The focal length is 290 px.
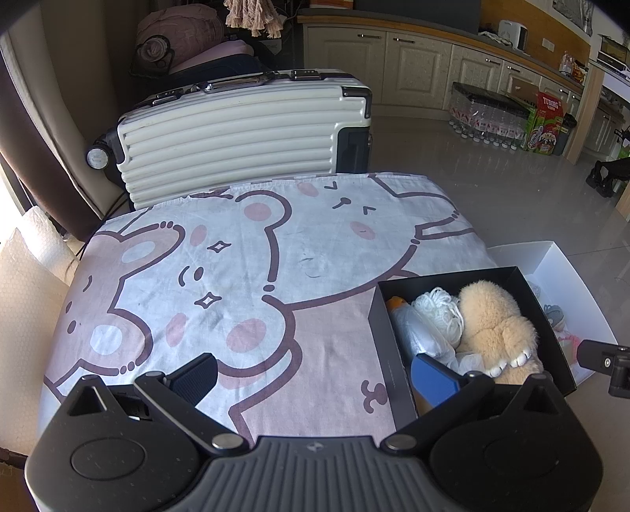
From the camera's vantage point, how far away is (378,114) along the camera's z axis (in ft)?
4.01

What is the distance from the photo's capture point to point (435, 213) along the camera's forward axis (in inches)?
18.88

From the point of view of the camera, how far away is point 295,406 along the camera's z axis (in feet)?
0.93

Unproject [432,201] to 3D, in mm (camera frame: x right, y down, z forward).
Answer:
(217, -161, 500)

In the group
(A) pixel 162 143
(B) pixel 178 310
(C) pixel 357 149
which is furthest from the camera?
(C) pixel 357 149

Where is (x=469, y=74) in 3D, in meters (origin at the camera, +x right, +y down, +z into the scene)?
(0.783, -1.089, 1.045)

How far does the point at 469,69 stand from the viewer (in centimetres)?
102.4

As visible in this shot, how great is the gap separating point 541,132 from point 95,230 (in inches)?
75.04

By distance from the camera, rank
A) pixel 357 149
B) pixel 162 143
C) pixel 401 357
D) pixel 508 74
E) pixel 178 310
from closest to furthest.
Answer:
pixel 401 357 → pixel 178 310 → pixel 162 143 → pixel 357 149 → pixel 508 74

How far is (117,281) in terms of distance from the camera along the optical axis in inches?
15.60

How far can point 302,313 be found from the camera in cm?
35.4

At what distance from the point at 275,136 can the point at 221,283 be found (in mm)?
277

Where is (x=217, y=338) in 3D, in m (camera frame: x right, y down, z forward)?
(-0.115, 0.059, 0.333)

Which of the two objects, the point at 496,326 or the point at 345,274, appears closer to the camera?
the point at 496,326

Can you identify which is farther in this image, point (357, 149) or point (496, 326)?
point (357, 149)

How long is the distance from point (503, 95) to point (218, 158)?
1.54 metres

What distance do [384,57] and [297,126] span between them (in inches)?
38.72

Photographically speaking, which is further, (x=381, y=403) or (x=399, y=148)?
(x=399, y=148)

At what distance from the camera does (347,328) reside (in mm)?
340

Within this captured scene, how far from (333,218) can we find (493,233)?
1.769 ft

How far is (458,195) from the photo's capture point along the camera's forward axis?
2.709ft

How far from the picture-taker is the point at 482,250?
426mm

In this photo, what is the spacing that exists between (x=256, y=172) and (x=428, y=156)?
777mm
